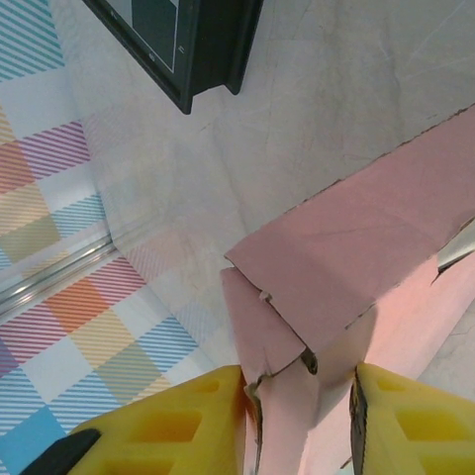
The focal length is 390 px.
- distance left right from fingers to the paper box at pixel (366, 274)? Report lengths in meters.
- right 0.015 metres
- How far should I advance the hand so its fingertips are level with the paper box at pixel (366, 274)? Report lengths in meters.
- 0.008 metres
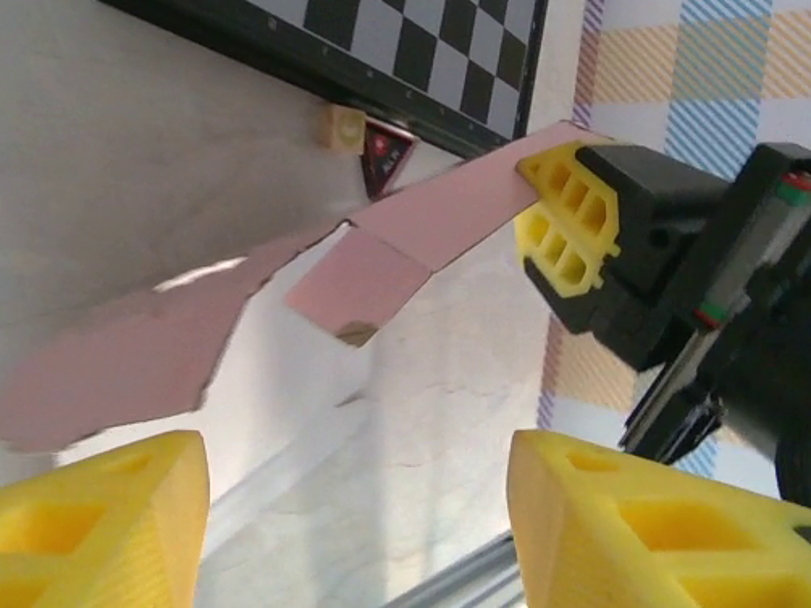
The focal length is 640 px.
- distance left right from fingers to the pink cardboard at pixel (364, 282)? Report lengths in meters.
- right 0.002 metres
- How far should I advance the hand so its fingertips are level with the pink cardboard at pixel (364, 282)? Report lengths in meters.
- 0.065 metres
